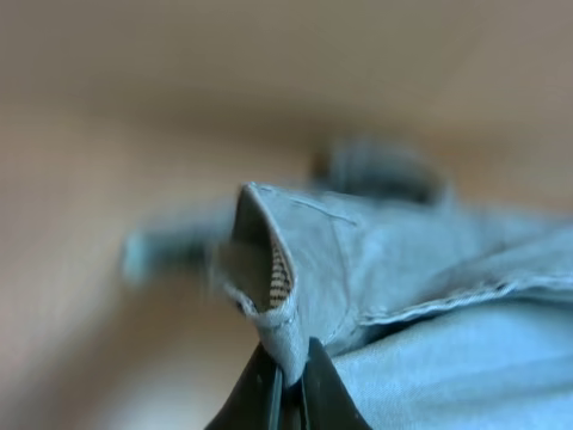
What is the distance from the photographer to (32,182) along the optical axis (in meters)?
0.49

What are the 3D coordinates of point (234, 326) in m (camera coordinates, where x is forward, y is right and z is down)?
(0.530, -0.071, 0.152)

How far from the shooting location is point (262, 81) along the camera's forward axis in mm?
469

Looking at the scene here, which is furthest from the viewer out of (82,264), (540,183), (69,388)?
(540,183)

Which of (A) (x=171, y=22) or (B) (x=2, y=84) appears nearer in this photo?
(A) (x=171, y=22)

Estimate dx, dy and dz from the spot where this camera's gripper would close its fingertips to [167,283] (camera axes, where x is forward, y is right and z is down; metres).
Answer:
(0.421, -0.158, 0.057)

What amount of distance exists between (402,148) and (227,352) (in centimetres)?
42.2

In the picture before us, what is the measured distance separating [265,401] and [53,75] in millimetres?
498

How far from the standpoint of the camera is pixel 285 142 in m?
0.61

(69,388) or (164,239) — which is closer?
(69,388)

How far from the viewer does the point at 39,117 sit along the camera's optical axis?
1.693ft

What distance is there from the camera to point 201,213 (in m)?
0.57

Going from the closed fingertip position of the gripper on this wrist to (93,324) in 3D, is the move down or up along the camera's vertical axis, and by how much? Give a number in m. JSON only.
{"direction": "down", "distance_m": 0.097}

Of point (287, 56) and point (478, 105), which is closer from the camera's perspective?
point (287, 56)

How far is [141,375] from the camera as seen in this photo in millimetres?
463

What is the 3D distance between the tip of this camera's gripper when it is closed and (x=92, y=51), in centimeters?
43.0

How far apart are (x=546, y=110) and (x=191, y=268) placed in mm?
559

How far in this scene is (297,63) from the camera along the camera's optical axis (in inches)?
17.47

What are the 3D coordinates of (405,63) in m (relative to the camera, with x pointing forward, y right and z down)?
(0.454, 0.140, -0.178)

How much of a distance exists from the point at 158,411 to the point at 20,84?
417 millimetres

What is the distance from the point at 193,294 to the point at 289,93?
293mm

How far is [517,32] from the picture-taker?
1.372 feet

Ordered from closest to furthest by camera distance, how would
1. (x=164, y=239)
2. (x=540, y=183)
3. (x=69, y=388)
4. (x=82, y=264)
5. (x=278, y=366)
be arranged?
1. (x=278, y=366)
2. (x=69, y=388)
3. (x=82, y=264)
4. (x=164, y=239)
5. (x=540, y=183)

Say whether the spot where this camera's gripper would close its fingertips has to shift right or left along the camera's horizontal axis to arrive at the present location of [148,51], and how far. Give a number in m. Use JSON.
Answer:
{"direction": "left", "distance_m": 0.147}

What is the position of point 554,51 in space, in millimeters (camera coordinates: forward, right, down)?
(447, 314, -191)

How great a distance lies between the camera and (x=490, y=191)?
827mm

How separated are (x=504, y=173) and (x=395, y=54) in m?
0.45
